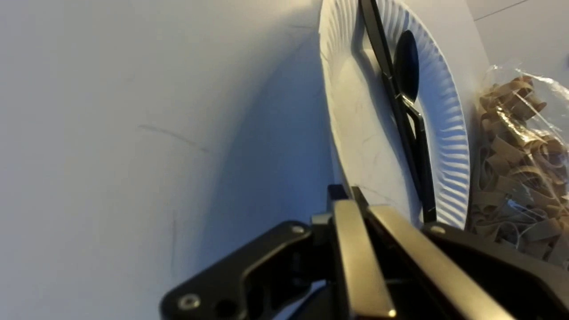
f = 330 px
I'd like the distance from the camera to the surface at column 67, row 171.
The surface at column 67, row 171 has a depth from the camera of 112 mm.
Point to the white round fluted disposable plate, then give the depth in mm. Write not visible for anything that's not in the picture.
column 355, row 128, 214 mm
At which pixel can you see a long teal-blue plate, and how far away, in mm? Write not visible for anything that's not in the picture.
not visible
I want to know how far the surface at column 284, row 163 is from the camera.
The surface at column 284, row 163 sits 176 mm from the camera.
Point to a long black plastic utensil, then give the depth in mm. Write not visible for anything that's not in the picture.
column 401, row 126, 243 mm
